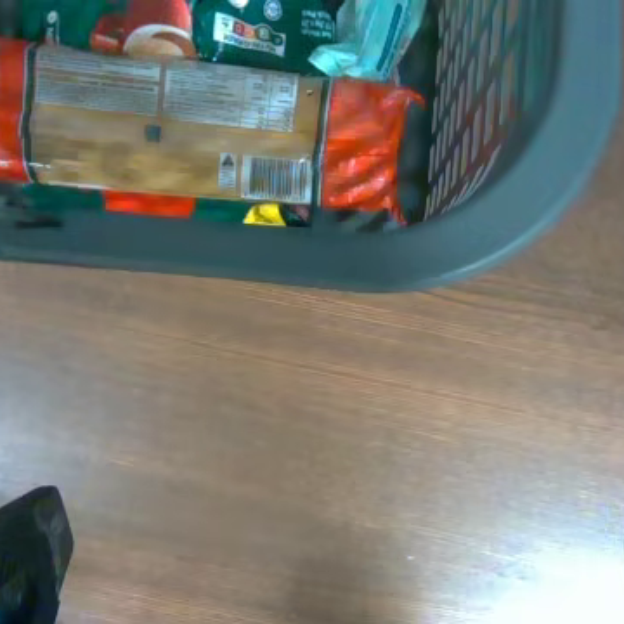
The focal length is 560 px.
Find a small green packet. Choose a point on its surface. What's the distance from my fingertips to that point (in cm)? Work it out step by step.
Where the fingertips would meet: pixel (349, 516), depth ≈ 9.5 cm
Small green packet: pixel (253, 33), depth ≈ 36.0 cm
Ahead = object depth − fingertip depth = 36.0 − 9.5 = 26.5 cm
Right of the fingertips ≈ -6.2 cm
Down from the fingertips ≈ -21.2 cm
Total distance = √(ahead² + right² + down²) = √(26.5² + (-6.2)² + (-21.2)²) = 34.5 cm
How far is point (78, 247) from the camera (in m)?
0.16
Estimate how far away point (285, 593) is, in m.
0.42
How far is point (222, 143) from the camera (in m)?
0.35
